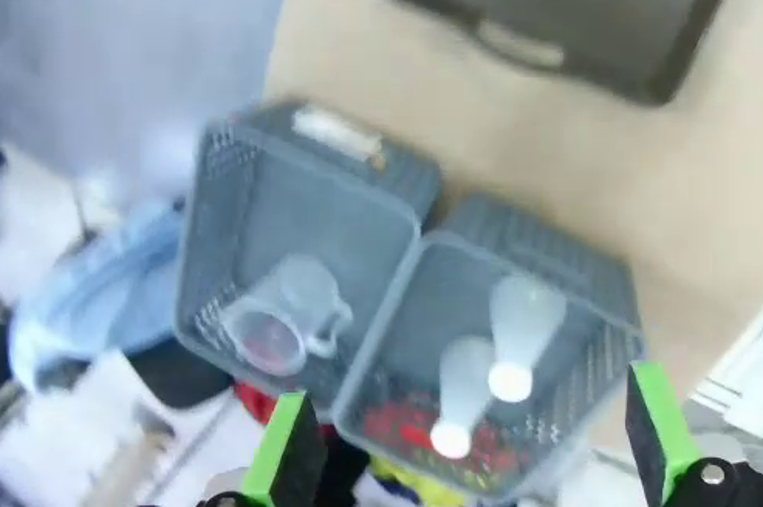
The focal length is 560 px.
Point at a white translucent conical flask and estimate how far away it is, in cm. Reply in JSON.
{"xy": [468, 357], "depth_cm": 62.7}
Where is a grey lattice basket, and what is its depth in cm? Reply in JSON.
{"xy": [279, 193], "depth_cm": 64.0}
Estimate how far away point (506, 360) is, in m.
0.51
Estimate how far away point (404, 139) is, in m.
0.57
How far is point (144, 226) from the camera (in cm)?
156.8
